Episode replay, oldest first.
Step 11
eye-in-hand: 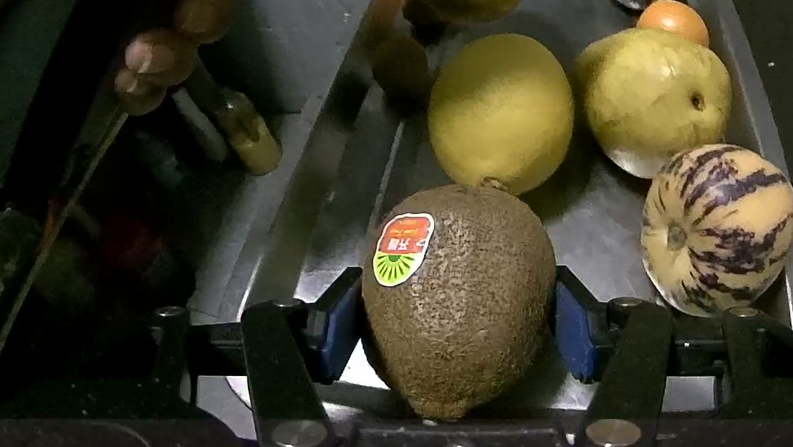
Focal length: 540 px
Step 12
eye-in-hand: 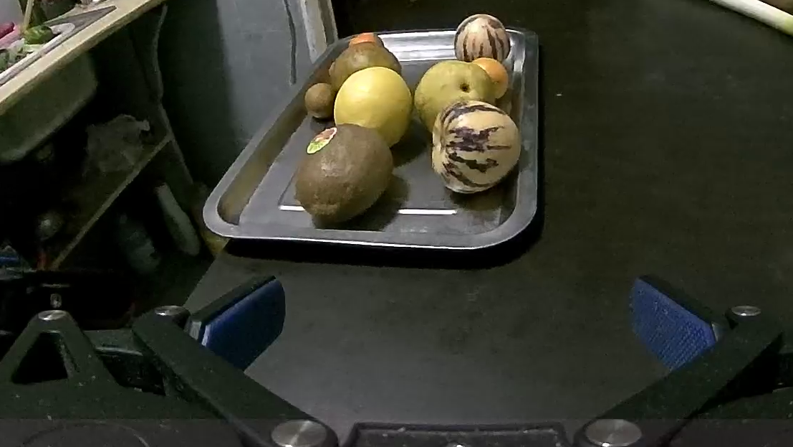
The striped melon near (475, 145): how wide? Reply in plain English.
It measures about 5.3 centimetres.
